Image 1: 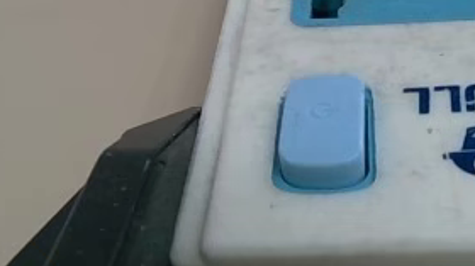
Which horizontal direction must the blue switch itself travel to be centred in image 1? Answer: left
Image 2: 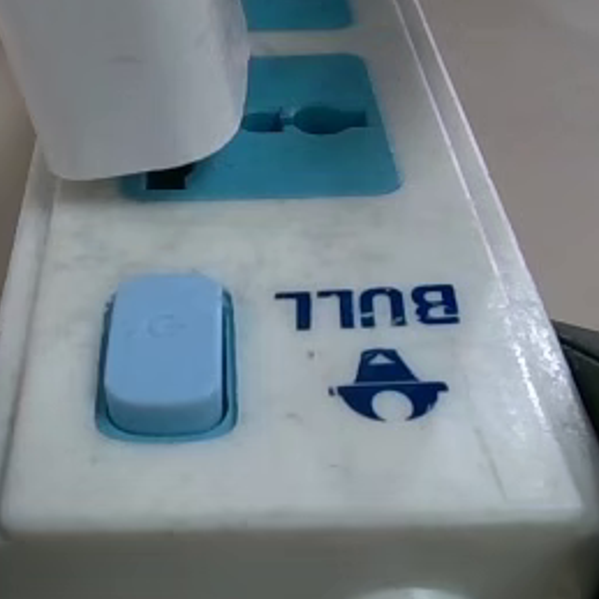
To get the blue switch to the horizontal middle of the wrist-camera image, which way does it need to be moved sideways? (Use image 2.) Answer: right
